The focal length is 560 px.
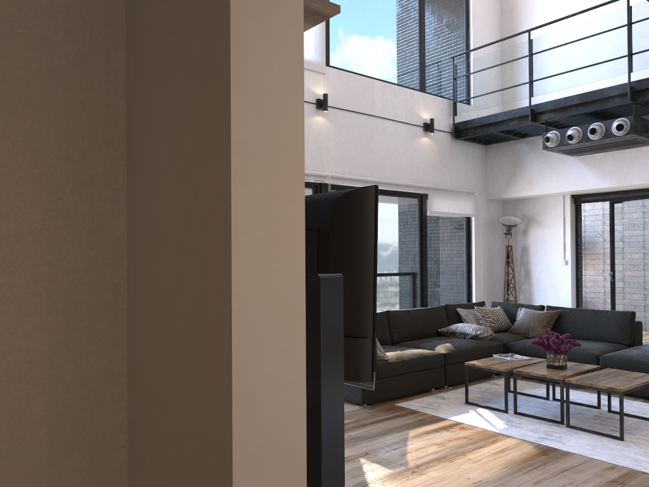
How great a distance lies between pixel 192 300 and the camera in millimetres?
862

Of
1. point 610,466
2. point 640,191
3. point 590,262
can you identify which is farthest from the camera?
point 590,262

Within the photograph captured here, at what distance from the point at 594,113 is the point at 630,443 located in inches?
153

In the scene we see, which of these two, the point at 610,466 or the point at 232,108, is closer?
the point at 232,108

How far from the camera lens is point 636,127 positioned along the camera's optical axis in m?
5.67

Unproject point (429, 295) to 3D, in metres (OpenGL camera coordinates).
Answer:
(1.33, -0.56, -7.15)

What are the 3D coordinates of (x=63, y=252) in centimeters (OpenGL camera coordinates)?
(-47, 0, -101)

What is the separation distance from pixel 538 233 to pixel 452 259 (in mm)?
1267

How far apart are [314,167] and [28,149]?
16.3ft

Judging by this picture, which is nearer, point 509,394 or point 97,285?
point 97,285

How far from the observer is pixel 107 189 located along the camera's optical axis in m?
1.06

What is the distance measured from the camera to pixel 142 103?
3.35ft

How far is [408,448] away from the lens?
12.0ft

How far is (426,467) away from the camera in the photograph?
131 inches

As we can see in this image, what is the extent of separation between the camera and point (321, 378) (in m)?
1.34

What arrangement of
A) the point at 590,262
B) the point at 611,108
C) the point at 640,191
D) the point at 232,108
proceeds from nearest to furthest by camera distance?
the point at 232,108 < the point at 611,108 < the point at 640,191 < the point at 590,262

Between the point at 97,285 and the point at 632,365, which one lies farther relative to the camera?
the point at 632,365

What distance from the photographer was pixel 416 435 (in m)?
3.94

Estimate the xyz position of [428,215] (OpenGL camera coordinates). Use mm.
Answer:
(1320, 461, -7158)

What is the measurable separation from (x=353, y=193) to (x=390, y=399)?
3239 mm

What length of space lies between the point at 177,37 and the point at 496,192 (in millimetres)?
7279

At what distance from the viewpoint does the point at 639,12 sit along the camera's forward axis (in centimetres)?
557

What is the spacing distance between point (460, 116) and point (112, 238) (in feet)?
23.0
